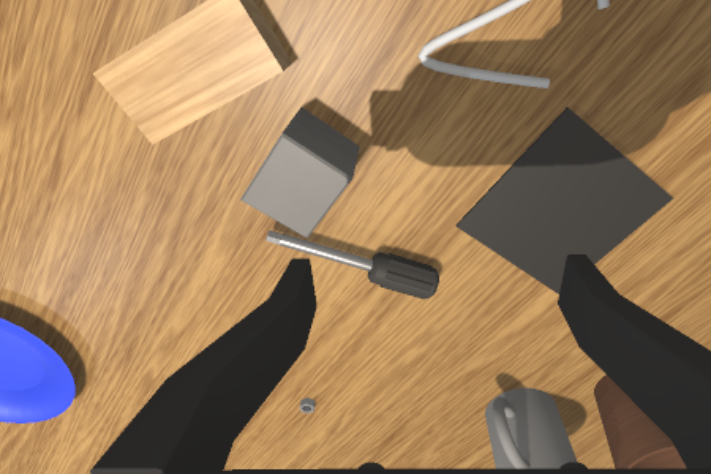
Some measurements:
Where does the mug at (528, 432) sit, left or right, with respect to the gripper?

right

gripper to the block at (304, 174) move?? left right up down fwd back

left: 6.6 cm, then up: 0.6 cm, then forward: 8.3 cm

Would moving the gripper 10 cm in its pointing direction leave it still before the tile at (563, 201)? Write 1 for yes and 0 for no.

1

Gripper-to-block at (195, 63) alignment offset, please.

left: 12.4 cm, then up: 5.9 cm

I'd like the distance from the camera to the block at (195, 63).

22.1 cm

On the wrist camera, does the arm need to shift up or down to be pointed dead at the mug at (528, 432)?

down

